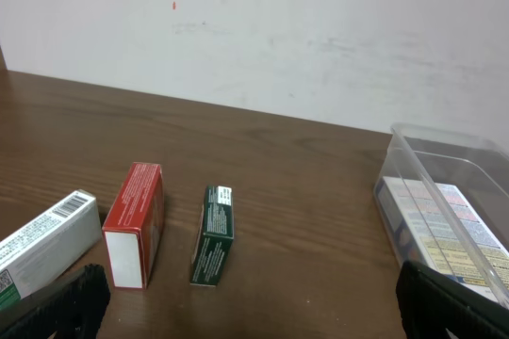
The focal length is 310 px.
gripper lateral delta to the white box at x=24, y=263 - Left 0.16 metres.
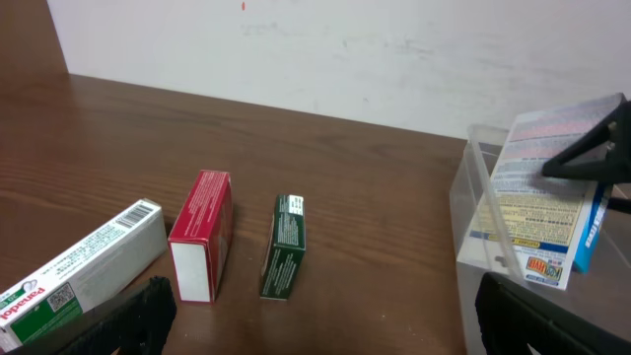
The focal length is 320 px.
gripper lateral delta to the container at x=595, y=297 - Right 0.28 metres.
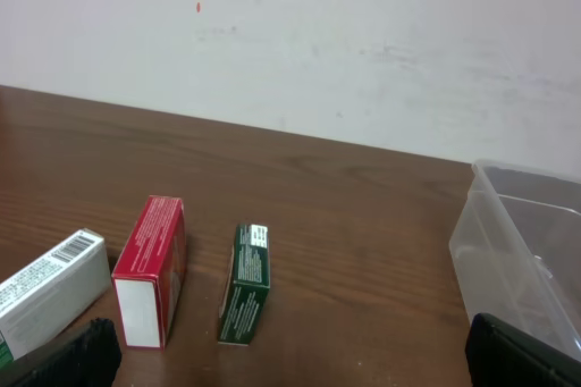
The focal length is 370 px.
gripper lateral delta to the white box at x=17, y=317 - Left 0.16 metres.
